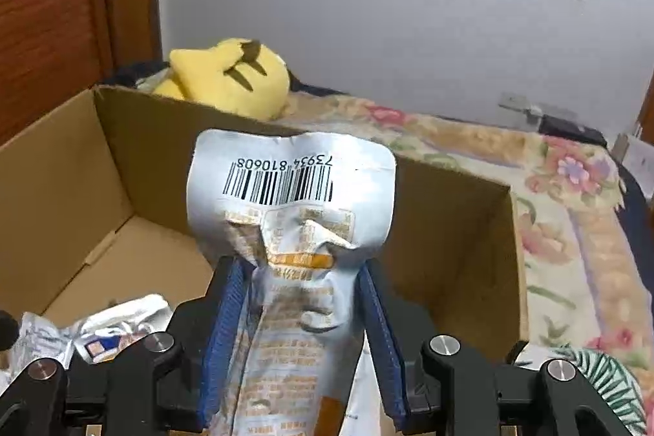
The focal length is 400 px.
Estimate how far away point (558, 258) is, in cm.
66.4
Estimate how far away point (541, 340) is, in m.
0.51
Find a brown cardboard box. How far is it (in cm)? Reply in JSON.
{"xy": [78, 223], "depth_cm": 28.1}
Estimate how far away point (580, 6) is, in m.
1.33
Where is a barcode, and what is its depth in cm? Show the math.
Pixel: (308, 182)
Endpoints: (225, 184), (332, 185)
Size in the image = sqrt((332 - 225)^2 + (185 - 184)^2) = 107 px
Physical size ≈ 3.6 cm
Distance from the camera = focal length * physical size / size in the image = 400 * 3.6 / 107 = 13.5 cm
